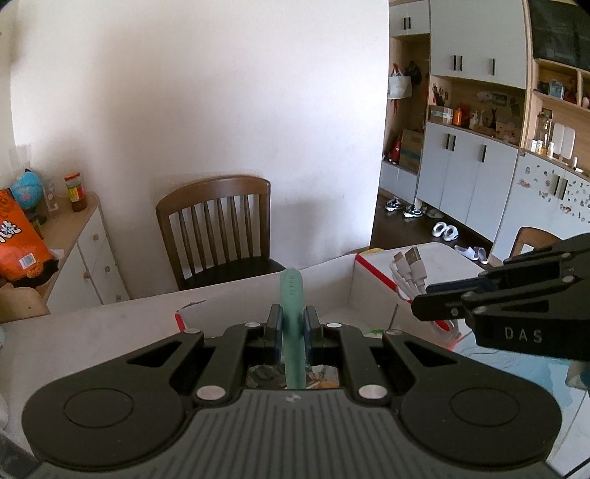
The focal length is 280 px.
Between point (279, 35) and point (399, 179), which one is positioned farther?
point (399, 179)

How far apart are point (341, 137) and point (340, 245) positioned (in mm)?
574

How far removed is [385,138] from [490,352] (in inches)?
115.28

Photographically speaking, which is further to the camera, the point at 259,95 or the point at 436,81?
the point at 436,81

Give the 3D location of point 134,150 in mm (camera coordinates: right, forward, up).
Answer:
(-565, 814, 325)

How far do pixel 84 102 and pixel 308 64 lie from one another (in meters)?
0.85

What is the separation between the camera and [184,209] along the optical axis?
93.0cm

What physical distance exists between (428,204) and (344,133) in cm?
186.9

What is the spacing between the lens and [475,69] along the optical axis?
5.020 ft

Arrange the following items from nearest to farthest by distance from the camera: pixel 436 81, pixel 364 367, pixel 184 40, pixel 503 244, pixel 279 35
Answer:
pixel 364 367 < pixel 184 40 < pixel 279 35 < pixel 503 244 < pixel 436 81

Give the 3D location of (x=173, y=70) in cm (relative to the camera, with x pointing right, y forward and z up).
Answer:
(-40.3, 72.2, 57.6)

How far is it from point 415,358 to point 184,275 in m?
1.10

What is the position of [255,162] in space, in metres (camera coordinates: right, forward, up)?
(-0.149, 1.030, 0.311)

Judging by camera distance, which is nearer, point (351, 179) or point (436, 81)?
point (351, 179)

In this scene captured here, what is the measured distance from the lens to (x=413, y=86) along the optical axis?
249.2 cm

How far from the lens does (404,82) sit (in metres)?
2.48

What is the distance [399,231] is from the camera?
2360mm

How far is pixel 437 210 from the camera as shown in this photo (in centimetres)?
250.8

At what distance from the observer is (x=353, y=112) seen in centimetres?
108.2

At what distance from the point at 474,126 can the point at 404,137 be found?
0.82 metres

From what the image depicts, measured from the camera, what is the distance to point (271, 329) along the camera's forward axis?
100 mm

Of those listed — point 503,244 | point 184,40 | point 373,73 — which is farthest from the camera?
point 503,244

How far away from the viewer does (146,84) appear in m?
0.71
